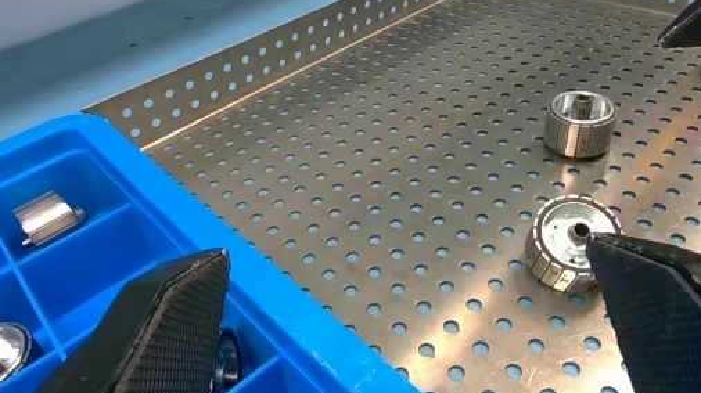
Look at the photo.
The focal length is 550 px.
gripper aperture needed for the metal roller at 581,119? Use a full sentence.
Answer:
The width of the metal roller at 581,119 is 3.5 centimeters.
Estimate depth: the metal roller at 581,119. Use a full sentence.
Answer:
The camera is separated from the metal roller at 581,119 by 30.1 centimeters.
